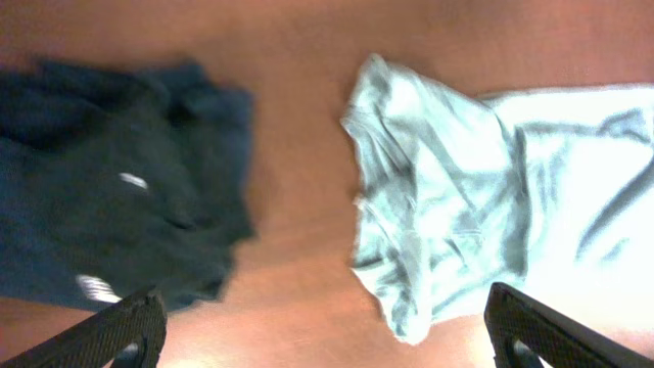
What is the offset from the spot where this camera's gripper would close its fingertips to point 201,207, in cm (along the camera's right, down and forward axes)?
(-12.1, -1.2, 22.5)

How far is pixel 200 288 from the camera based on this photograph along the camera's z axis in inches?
12.23

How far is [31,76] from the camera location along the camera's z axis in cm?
34.2

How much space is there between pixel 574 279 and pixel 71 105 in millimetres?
587

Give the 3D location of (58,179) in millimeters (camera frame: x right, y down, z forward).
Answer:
(-241, -5, 294)

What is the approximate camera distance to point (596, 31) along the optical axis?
382mm

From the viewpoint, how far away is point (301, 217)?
0.39m

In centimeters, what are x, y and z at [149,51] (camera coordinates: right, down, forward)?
(-20.6, -15.4, 38.0)

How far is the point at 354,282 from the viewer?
1.276 feet

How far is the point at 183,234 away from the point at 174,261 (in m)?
0.03

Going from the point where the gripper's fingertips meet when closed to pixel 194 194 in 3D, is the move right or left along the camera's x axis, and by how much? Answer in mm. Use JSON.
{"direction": "left", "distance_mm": 126}

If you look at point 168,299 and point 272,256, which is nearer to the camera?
point 168,299

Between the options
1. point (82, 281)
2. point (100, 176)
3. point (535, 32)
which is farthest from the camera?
point (535, 32)

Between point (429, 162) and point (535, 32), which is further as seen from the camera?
point (535, 32)

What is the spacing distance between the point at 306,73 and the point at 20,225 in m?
0.34

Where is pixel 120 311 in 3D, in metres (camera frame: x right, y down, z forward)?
(-0.048, 0.029, 0.076)

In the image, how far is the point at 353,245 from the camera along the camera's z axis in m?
0.39

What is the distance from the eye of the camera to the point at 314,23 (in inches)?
14.98

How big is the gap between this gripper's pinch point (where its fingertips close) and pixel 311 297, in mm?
310

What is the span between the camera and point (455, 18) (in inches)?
14.99

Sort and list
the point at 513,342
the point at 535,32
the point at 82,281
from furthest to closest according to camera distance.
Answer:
the point at 535,32 > the point at 82,281 > the point at 513,342

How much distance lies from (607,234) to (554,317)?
1.393 feet

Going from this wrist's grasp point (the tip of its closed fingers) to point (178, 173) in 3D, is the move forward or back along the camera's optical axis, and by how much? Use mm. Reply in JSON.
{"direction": "forward", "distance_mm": 203}

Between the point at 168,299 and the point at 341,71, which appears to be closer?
the point at 168,299

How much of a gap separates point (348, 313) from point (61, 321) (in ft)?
1.11

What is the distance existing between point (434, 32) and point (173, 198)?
335 mm

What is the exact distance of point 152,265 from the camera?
301 millimetres
